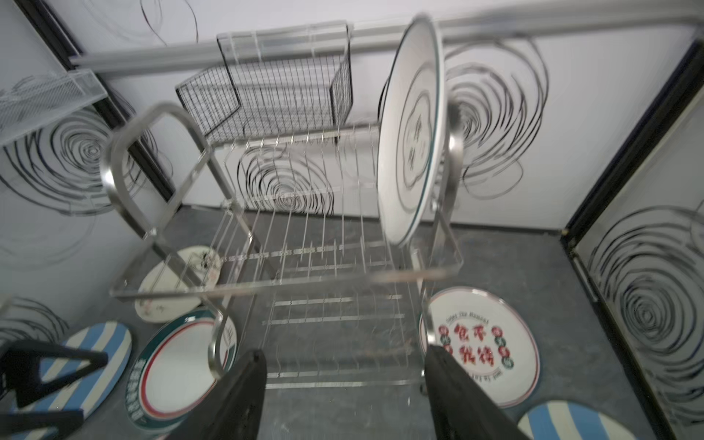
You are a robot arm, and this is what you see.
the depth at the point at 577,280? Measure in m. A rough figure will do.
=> around 0.51 m
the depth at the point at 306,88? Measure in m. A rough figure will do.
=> around 0.51 m
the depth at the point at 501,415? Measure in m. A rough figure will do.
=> around 0.06 m
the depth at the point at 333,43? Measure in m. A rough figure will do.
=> around 0.44 m
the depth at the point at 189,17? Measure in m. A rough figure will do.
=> around 0.49 m
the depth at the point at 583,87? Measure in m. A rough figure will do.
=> around 0.43 m
